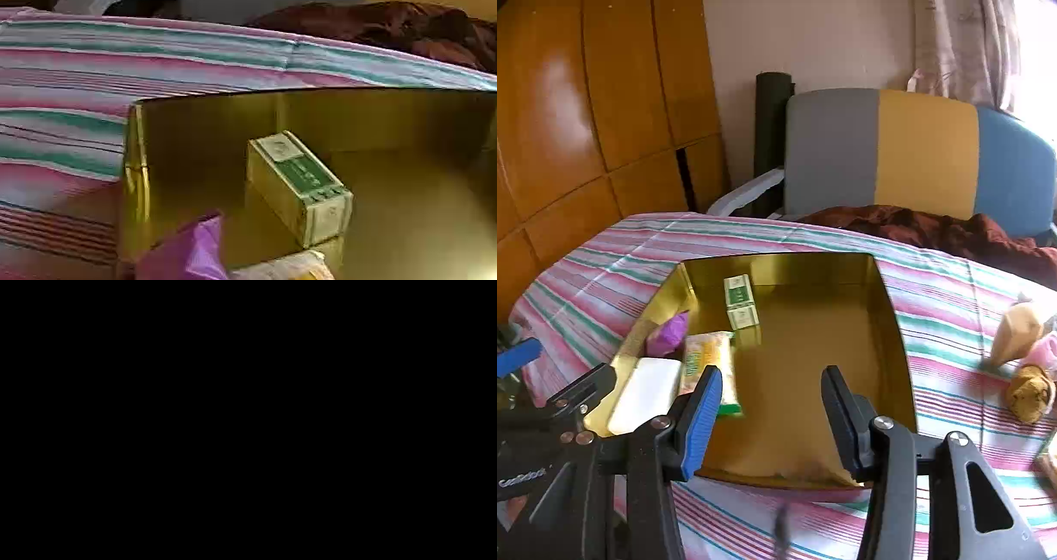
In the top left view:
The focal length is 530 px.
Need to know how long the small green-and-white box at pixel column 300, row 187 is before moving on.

3 inches.

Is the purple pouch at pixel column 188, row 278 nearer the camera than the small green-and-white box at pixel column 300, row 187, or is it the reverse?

The purple pouch.

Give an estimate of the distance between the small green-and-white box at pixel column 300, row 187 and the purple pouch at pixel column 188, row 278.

4 inches.

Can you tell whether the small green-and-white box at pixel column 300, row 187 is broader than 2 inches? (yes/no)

No.

